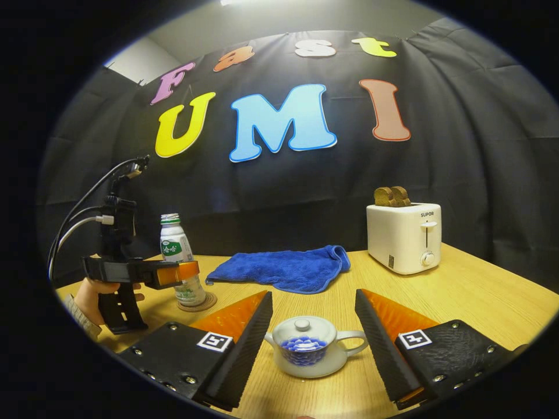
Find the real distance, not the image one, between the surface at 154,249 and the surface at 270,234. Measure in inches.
Going straight from the surface at 154,249 to the surface at 270,234 covers 22.6 in.
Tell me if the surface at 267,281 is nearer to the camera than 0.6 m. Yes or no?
yes
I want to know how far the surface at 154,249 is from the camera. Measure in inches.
The distance from the camera to the surface at 154,249 is 28.0 in.
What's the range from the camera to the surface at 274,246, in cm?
The surface at 274,246 sits 62.4 cm from the camera.
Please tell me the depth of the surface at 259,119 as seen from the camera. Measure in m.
Relative to the camera, the surface at 259,119 sits at a depth of 0.590 m.
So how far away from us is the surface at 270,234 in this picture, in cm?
The estimated depth of the surface at 270,234 from the camera is 62.1 cm.
